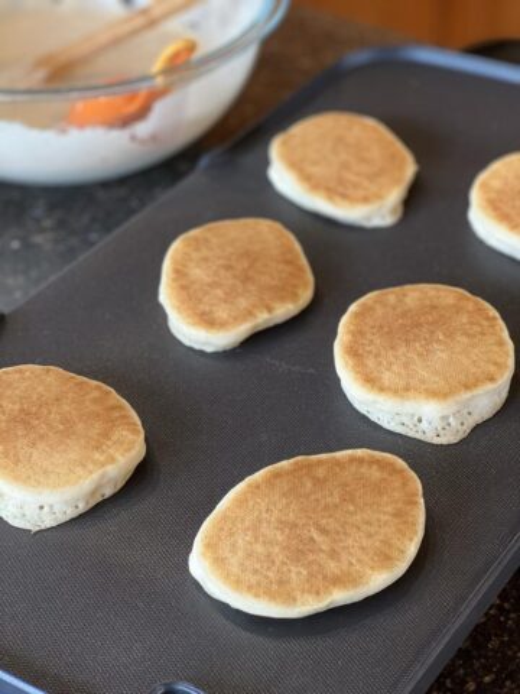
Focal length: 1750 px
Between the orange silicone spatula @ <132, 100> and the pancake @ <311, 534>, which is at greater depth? The orange silicone spatula sits farther back.
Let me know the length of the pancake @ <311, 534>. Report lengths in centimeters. It comes to about 11.7cm.
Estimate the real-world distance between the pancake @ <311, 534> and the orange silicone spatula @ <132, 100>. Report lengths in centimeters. Best guess: 34.4cm.
